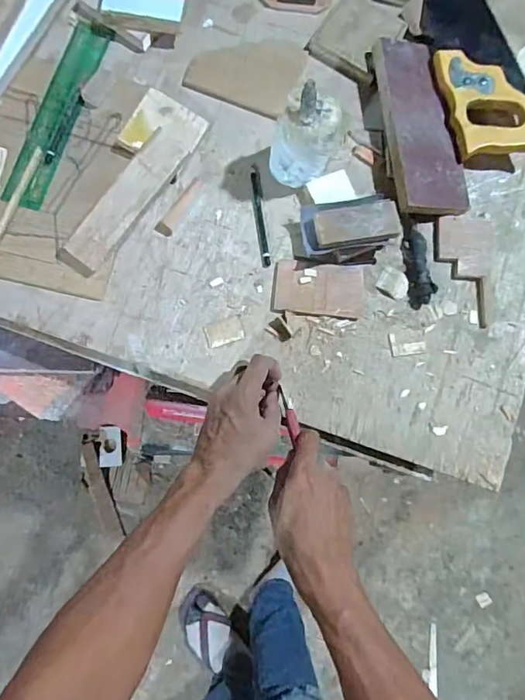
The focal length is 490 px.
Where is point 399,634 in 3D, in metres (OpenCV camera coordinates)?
(0.315, 0.652, 1.121)

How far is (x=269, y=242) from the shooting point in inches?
22.85

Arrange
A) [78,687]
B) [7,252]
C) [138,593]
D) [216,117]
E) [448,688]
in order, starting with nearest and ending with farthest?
[78,687] → [138,593] → [7,252] → [216,117] → [448,688]

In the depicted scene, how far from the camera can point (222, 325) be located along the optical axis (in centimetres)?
56.2

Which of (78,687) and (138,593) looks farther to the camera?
(138,593)

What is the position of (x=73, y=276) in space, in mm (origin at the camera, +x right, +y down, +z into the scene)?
(-214, -84, 556)

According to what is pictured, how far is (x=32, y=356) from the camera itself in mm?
618

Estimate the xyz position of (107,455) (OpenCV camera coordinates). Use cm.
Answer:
(-38.7, 26.3, 121.9)

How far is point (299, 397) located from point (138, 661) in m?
0.294

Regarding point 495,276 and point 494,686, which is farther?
point 494,686

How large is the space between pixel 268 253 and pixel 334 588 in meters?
0.360

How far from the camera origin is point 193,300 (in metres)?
0.564

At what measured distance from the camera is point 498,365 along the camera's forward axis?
57.3 cm

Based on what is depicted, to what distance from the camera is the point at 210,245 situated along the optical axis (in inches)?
22.73

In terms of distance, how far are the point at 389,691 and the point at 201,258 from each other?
0.448m

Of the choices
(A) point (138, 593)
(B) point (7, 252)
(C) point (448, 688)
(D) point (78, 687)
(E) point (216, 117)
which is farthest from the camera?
(C) point (448, 688)

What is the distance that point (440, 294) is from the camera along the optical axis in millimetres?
582

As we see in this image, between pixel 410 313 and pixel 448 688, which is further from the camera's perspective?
pixel 448 688

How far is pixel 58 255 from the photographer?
1.827 feet

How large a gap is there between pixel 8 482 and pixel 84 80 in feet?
3.221

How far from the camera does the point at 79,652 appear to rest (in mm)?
327

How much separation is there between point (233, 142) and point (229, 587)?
3.265ft

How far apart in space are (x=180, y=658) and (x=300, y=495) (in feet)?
3.083
